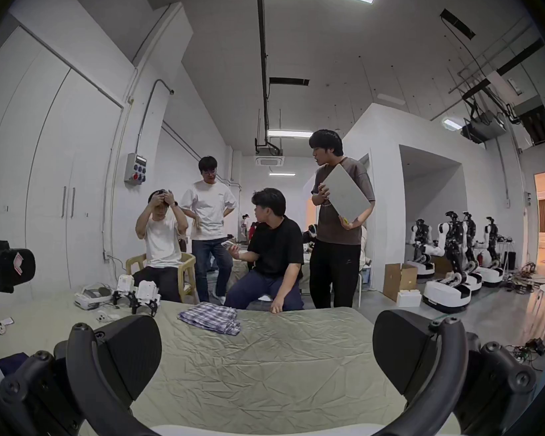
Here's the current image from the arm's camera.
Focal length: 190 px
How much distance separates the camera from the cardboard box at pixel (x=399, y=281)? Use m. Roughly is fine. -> 2.01 meters
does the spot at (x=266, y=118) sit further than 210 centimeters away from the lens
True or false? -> True
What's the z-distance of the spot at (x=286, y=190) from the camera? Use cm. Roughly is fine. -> 939 centimeters
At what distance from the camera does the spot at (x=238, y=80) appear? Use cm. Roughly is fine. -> 470 centimeters
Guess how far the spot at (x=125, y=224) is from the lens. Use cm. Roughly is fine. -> 189 centimeters
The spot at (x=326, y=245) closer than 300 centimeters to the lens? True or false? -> True
